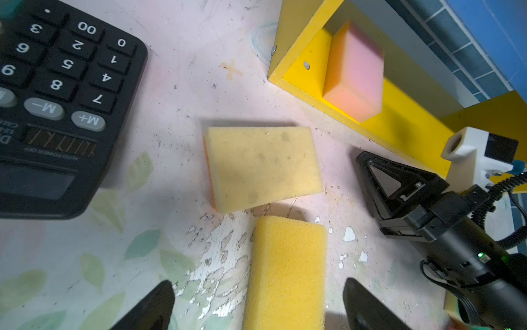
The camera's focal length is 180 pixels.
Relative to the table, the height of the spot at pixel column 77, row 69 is 0.8 in.
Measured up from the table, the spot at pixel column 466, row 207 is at 4.1 in.
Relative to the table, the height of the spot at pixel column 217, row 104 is 0.0 in.
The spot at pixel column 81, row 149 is 1.0 in above the table.
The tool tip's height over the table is 3.1 in.
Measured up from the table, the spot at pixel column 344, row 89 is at 1.4 in.
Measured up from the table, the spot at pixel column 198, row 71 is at 0.0 in.
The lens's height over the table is 6.8 in.
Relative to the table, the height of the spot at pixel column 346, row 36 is 1.6 in.
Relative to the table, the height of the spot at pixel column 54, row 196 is 1.5 in.
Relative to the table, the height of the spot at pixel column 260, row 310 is 1.0 in.
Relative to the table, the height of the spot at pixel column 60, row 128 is 1.0 in.
